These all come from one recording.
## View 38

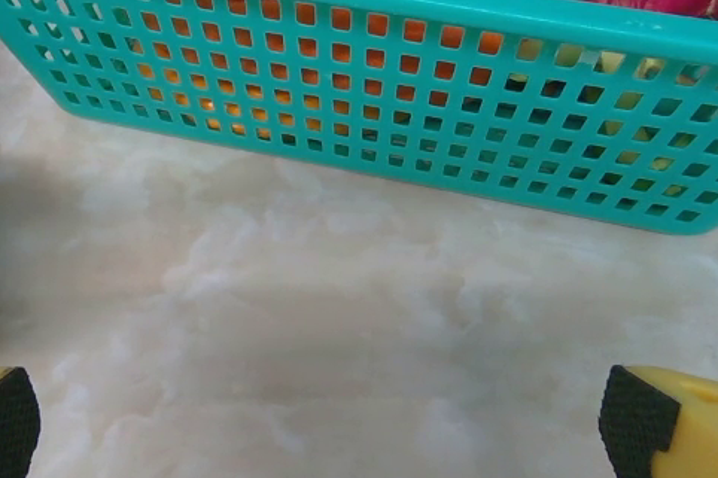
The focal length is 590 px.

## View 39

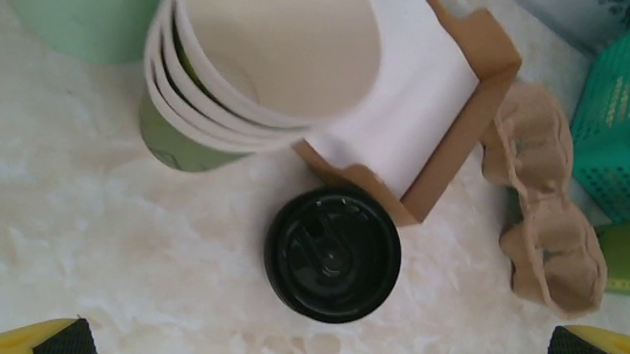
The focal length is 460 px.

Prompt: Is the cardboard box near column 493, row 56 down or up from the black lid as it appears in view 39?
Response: up

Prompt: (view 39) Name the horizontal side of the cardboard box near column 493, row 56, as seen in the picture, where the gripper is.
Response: left

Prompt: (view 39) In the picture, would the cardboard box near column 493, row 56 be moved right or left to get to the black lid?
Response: left

